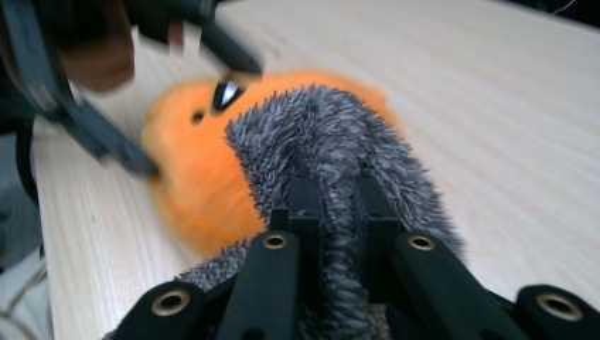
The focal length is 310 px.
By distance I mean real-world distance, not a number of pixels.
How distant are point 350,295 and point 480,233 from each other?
16.1 cm

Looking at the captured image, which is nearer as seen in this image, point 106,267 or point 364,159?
point 364,159

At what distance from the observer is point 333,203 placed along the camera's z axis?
8.9cm

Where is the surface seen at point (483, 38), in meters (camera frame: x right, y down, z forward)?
(0.227, -0.161, 0.376)

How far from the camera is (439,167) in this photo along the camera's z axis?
23.8cm

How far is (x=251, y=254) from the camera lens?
6.5 cm

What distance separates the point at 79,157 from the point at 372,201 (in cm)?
27.8

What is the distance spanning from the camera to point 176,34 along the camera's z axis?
0.530 ft

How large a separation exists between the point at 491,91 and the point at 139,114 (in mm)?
349

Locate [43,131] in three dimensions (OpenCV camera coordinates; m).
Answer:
(-0.244, -0.037, 0.291)

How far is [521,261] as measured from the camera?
0.608 feet

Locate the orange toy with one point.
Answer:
(191,176)

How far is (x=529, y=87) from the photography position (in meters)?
0.305

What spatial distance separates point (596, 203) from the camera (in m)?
0.210

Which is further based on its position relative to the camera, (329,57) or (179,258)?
(329,57)

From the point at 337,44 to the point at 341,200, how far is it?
13.25 inches

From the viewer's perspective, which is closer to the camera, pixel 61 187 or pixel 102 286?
pixel 102 286

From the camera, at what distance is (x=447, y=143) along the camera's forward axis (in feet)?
0.839
